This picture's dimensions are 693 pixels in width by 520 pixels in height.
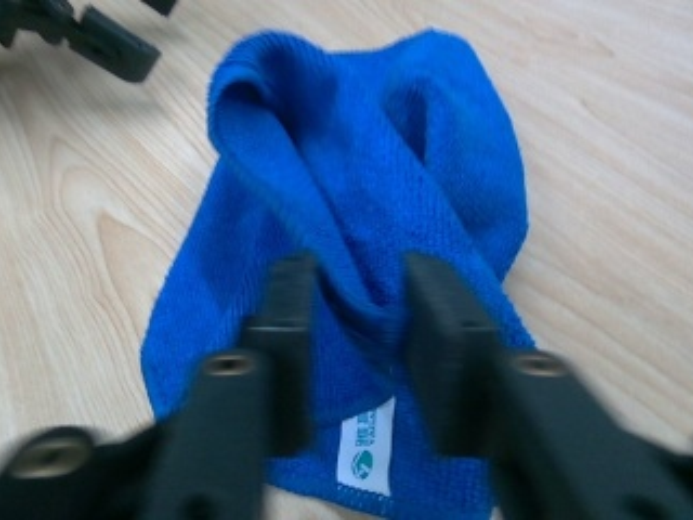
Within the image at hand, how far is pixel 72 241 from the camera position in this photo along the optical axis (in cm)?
19.9

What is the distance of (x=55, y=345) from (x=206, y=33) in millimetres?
228

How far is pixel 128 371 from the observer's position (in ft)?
0.533

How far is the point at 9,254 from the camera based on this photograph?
19.5 cm

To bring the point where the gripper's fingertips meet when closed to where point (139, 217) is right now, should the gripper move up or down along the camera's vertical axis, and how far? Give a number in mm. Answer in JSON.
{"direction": "up", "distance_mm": 26}

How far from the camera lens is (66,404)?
156mm

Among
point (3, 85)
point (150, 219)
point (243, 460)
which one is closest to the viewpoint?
point (243, 460)

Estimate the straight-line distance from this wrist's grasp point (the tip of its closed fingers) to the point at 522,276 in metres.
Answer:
0.098

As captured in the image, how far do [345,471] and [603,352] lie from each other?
98mm

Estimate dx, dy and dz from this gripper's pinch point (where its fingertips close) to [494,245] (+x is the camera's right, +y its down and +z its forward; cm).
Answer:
(5.1, -1.2, 6.0)

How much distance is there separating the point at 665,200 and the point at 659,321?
65 mm

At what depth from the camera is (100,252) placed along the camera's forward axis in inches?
7.69

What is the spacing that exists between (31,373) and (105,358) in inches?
1.05

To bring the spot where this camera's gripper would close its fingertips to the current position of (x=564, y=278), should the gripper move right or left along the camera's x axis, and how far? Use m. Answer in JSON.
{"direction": "right", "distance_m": 0.081}

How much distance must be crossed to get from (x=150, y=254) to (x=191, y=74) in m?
0.137

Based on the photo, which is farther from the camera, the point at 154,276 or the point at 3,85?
the point at 3,85

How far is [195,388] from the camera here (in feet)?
0.203

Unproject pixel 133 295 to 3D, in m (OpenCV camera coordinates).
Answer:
(-0.085, 0.014, 0.182)

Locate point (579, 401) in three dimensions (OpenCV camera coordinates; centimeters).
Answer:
(3.0, 1.8, 6.2)

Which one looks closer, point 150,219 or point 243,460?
point 243,460

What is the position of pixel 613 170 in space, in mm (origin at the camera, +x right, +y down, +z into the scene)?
(121, -41, 220)

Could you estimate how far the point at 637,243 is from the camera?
195 millimetres

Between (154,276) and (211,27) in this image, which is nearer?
(154,276)

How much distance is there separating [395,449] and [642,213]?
15.1cm

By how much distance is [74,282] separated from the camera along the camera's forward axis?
0.186 m

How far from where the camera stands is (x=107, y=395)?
0.517ft

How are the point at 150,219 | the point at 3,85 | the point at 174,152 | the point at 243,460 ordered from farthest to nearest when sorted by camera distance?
1. the point at 3,85
2. the point at 174,152
3. the point at 150,219
4. the point at 243,460
